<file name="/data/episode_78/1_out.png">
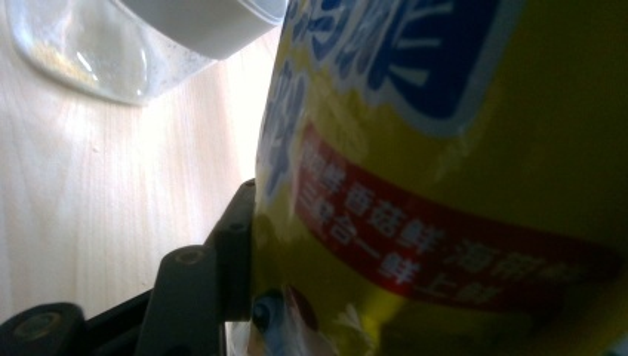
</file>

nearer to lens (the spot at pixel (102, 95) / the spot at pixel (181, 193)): spot at pixel (102, 95)
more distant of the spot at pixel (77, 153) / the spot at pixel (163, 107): spot at pixel (163, 107)
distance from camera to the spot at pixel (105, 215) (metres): 0.156
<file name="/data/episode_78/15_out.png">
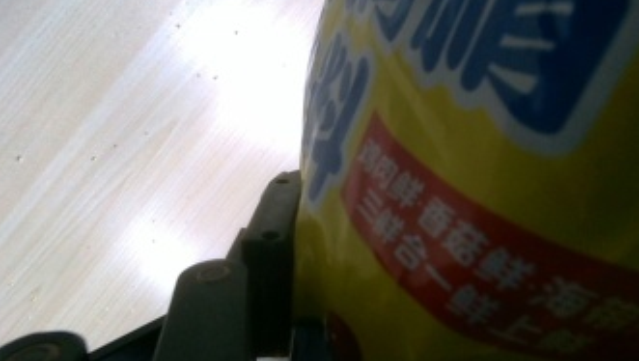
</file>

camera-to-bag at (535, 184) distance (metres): 0.045
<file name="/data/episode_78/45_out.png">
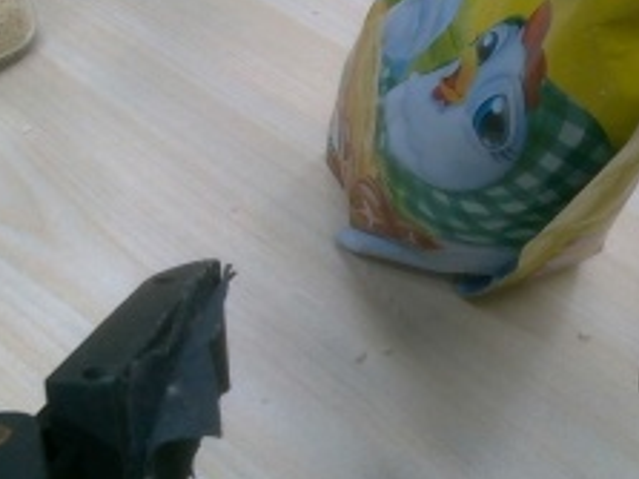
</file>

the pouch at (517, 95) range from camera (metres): 0.097
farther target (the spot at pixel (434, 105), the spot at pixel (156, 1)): spot at pixel (156, 1)
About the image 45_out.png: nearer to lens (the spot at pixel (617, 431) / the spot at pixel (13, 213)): spot at pixel (617, 431)
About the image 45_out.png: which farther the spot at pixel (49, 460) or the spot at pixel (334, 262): spot at pixel (334, 262)
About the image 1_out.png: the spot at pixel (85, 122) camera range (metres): 0.157
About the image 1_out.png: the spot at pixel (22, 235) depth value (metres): 0.127
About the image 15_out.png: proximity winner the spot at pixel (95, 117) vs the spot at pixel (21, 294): spot at pixel (95, 117)
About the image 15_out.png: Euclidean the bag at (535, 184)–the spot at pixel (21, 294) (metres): 0.360
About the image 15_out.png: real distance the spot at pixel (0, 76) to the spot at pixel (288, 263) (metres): 0.167
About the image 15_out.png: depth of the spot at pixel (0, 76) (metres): 0.181
